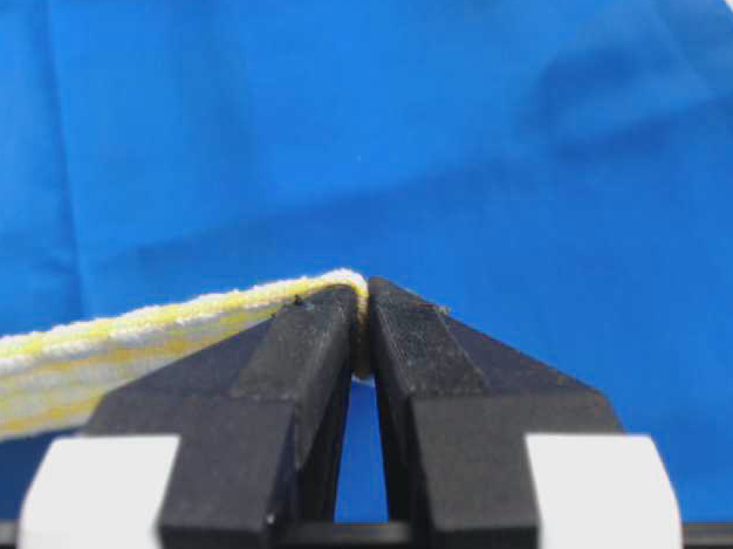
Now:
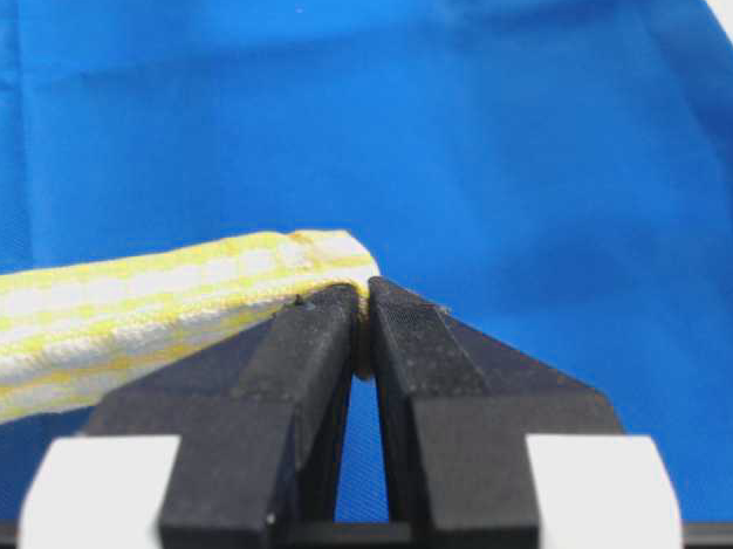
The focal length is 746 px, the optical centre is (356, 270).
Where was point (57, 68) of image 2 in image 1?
[112, 235]
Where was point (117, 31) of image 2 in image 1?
[170, 190]
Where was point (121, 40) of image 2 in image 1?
[175, 200]
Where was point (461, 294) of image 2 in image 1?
hidden
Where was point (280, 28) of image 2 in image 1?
[341, 175]
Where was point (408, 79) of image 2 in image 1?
[482, 222]
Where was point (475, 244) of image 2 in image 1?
hidden
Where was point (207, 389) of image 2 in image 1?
on the gripper
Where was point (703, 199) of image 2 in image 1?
out of view
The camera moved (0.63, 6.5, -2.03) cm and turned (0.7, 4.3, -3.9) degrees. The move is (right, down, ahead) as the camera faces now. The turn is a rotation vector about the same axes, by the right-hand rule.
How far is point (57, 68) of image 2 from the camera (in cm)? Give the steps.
Match in image 1: (112, 235)
Lens distortion: small
Without the rotation = (112, 235) rotated by (-0.7, -4.3, 3.9) degrees = (51, 224)
Shift in y = 224 - 68 = 156 px
Pixels from centre = 224 - 270 = -46 px
Depth = (focal length × move down - pixels from centre × move ahead) / shift = (746 × 6.5 - (-46) × (-2.03)) / 156 = (4849 - 93.38) / 156 = 4755.62 / 156 = 30.5 cm
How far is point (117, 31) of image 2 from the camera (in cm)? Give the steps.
Match in image 1: (170, 190)
Lens distortion: small
Without the rotation = (170, 190) rotated by (-0.7, -4.3, 3.9) degrees = (115, 183)
Shift in y = 183 - 31 = 152 px
Pixels from centre = 183 - 270 = -87 px
Depth = (focal length × move down - pixels from centre × move ahead) / shift = (746 × 6.5 - (-87) × (-2.03)) / 152 = (4849 - 176.61) / 152 = 4672.39 / 152 = 30.7 cm
